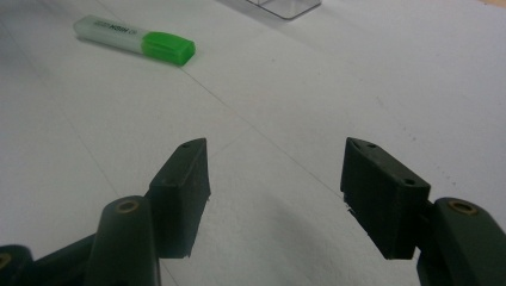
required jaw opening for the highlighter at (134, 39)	22 millimetres.
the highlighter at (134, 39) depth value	224 millimetres.
